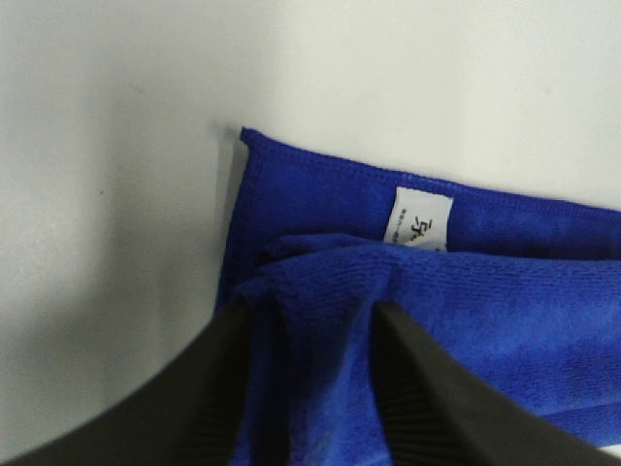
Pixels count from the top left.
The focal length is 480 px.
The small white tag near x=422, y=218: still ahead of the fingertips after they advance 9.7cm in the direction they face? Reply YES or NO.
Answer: NO
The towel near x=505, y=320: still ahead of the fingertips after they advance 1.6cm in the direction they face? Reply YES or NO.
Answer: YES
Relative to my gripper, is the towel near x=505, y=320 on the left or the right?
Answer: right
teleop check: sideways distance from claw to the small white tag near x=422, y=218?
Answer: right: 4.1cm
